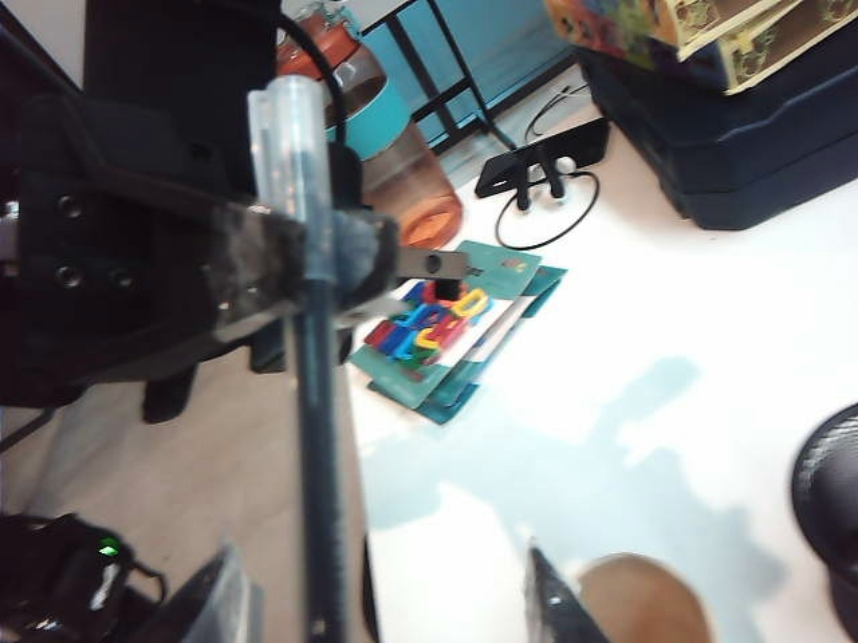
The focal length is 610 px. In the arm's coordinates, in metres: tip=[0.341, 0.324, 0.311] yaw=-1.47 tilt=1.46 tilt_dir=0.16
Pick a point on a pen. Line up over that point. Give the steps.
Pen: pixel (319, 444)
Going straight down, the gripper lands at: (379, 556)
Error right in the picture ≈ -0.002 m
Error up in the picture ≈ 0.009 m
Picture right, in the arm's axes = (cos(yaw), sin(yaw)) = (cos(-1.47), sin(-1.47)) = (0.101, -0.995)
Picture up, in the arm's axes = (-sin(yaw), cos(yaw)) = (0.995, 0.101)
Move = error right · picture right + error up · picture up = -0.002 · (0.101, -0.995) + 0.009 · (0.995, 0.101) = (0.009, 0.003) m
New position = tip + move = (0.341, 0.324) + (0.009, 0.003) = (0.350, 0.327) m
Distance to move = √(0.009² + 0.003²) = 0.009 m
Lined up before the move (within 0.02 m)? 0.009 < 0.02, so yes
